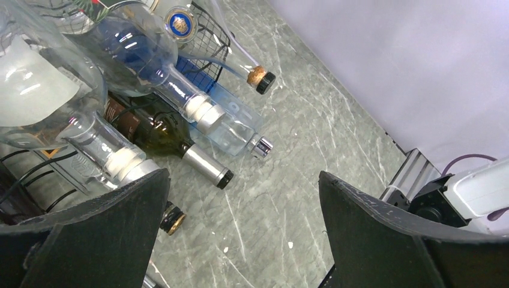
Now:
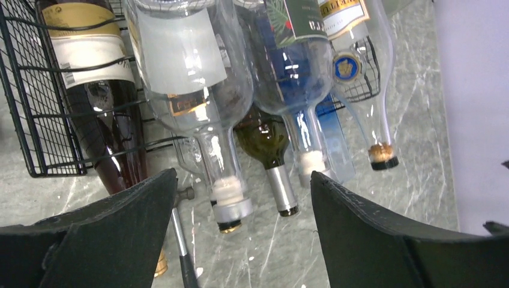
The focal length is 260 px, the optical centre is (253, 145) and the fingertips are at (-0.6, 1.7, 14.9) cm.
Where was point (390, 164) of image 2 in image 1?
[268, 79]
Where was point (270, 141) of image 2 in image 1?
[168, 131]
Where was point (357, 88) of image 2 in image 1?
[209, 44]
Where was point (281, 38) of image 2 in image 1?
[94, 14]
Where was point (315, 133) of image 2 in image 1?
[185, 84]
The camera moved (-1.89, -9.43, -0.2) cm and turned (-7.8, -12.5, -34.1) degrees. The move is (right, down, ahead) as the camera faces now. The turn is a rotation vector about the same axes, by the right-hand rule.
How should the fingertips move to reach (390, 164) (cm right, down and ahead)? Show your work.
Match in image 1: (268, 79)
Lens distortion: small
With the camera's turn undone = (268, 79) rotated by (7.8, 12.5, 34.1) degrees = (375, 77)
Parallax in y = 77 − 164 = -87 px
Pixels from centre = 77 − 145 = -68 px
Depth = (focal length × move down − pixels from centre × move ahead) ÷ parallax = (260 × (-9.43) − (-68) × (-0.2)) ÷ (-87) = (-2451.8 − 13.6) ÷ (-87) = -2465.4 ÷ (-87) = 28.3 cm
Right of the camera = (x − centre x) × depth ÷ focal length = (390 − 253) × 28.3 ÷ 260 = 14.9 cm
Down from the camera = (y − centre y) × depth ÷ focal length = (164 − 145) × 28.3 ÷ 260 = 2.1 cm
From the fingertips = (right, down, depth) − fingertips = (14.9, 2.1, 28.3) − (-0.6, 1.7, 14.9) = (15.5, 0.4, 13.4) cm
Between the fingers? no
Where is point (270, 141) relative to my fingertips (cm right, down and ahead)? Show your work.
Match in image 1: (168, 131)
Lens distortion: small
With the camera's turn undone = (168, 131) rotated by (7.8, 12.5, 34.1) degrees = (255, 69)
Parallax in y = 69 − 141 = -72 px
Pixels from centre = 69 − 145 = -76 px
Depth = (focal length × move down − pixels from centre × move ahead) ÷ parallax = (260 × (-9.43) − (-76) × (-0.2)) ÷ (-72) = (-2451.8 − 15.2) ÷ (-72) = -2467 ÷ (-72) = 34.3 cm
Right of the camera = (x − centre x) × depth ÷ focal length = (270 − 253) × 34.3 ÷ 260 = 2.2 cm
Down from the camera = (y − centre y) × depth ÷ focal length = (141 − 145) × 34.3 ÷ 260 = -0.5 cm
From the fingertips = (right, down, depth) − fingertips = (2.2, -0.5, 34.3) − (-0.6, 1.7, 14.9) = (2.8, -2.2, 19.4) cm
Between the fingers? no
